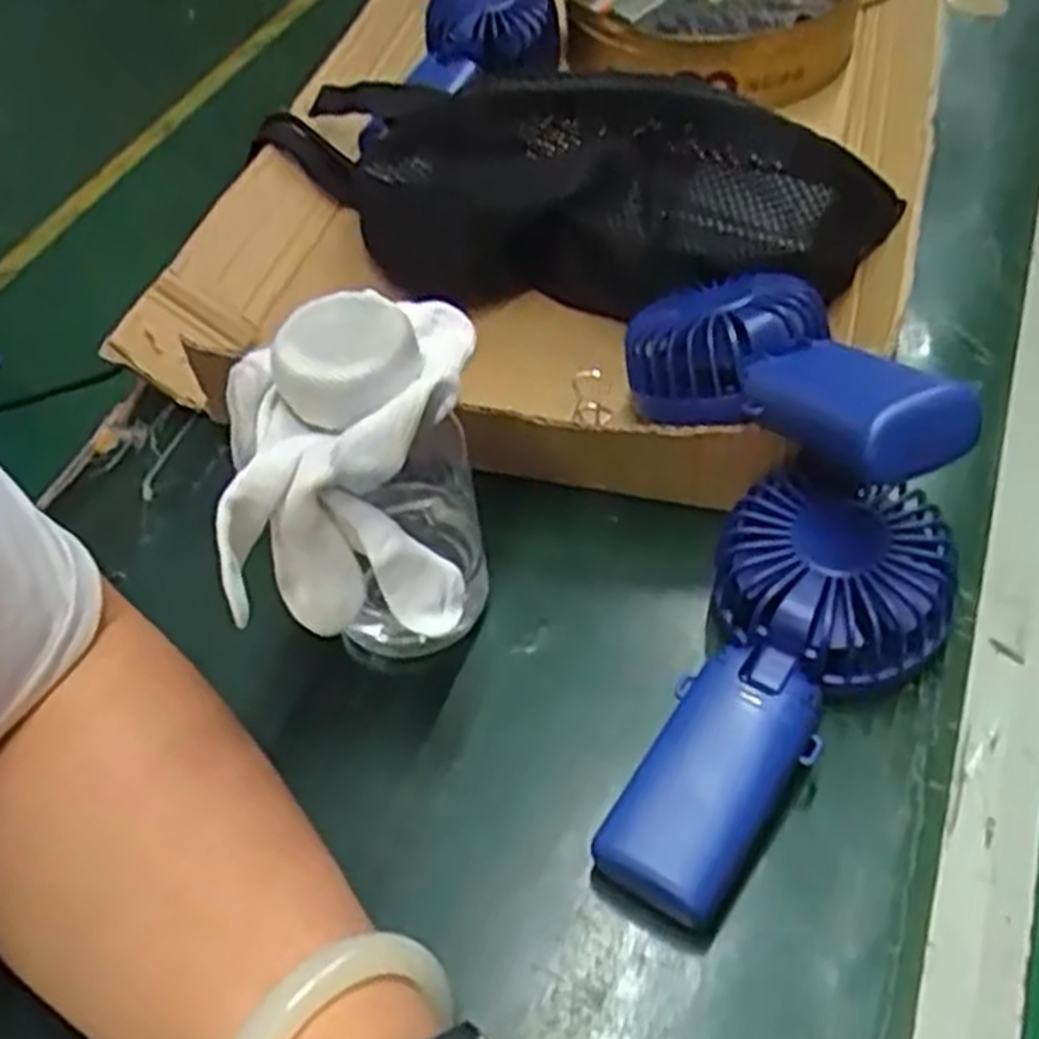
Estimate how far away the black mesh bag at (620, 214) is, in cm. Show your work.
Edge pixels: (332, 198), (900, 198)
True size: about 29.2 cm
Size in the image = 900 - 332 = 568 px
Focal length: about 1010 px
Distance from the camera = focal length * true size / size in the image = 1010 * 29.2 / 568 = 51.9 cm
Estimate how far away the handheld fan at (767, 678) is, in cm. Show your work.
Edge pixels: (876, 484), (689, 929)
True size: about 17.2 cm
Size in the image = sqrt((876 - 689)^2 + (929 - 484)^2) = 483 px
Distance from the camera = focal length * true size / size in the image = 1010 * 17.2 / 483 = 36.0 cm
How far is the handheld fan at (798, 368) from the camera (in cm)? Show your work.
Edge pixels: (627, 325), (981, 424)
True size: about 14.2 cm
Size in the image = sqrt((981 - 627)^2 + (424 - 325)^2) = 368 px
Distance from the camera = focal length * true size / size in the image = 1010 * 14.2 / 368 = 39.0 cm
